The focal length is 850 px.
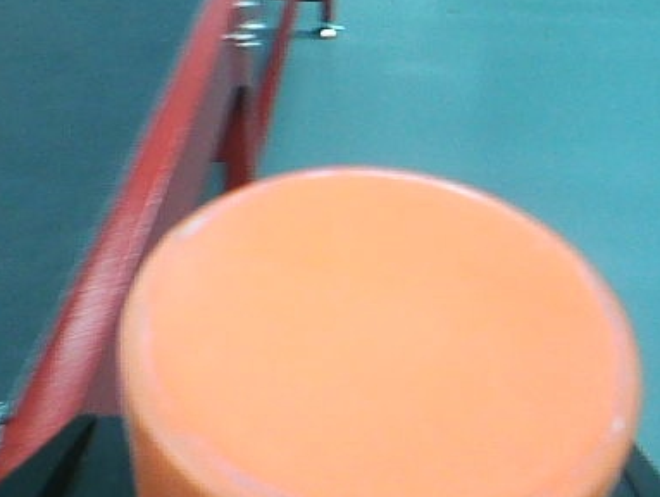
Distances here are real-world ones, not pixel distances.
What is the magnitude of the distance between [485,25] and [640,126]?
22.87 inches

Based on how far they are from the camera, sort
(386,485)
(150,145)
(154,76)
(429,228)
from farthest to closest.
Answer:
(154,76) → (150,145) → (429,228) → (386,485)

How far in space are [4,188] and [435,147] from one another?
55.37 inches

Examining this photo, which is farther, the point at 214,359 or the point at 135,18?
the point at 135,18

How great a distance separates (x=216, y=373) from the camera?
0.08m

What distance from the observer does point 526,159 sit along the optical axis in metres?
1.94

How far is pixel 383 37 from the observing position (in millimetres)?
2349

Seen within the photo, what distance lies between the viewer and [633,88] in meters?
2.16

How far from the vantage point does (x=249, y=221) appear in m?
0.09

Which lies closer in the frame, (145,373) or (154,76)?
(145,373)

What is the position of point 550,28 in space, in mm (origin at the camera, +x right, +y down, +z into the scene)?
(620, -619, 2383)

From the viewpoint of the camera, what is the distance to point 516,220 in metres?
0.09

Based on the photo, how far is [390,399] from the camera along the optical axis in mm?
76

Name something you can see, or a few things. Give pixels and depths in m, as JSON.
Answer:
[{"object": "orange cylinder", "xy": [374, 347], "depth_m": 0.081}]

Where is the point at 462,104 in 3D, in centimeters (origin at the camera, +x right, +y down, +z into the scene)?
(32.9, -35.7, 209.9)

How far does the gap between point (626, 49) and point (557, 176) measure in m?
0.64

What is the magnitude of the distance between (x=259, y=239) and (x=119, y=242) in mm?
501

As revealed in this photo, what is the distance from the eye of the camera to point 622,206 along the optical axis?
1.82 metres
